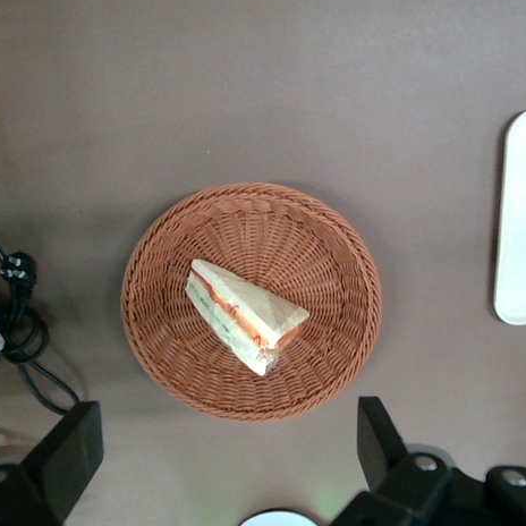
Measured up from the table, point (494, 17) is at 0.000 m.
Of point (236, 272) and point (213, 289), point (236, 272) is lower.
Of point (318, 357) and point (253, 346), point (318, 357) is lower.
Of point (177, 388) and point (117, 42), point (117, 42) is lower.
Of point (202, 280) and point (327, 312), point (202, 280) is higher.
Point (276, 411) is 0.053 m above the table.
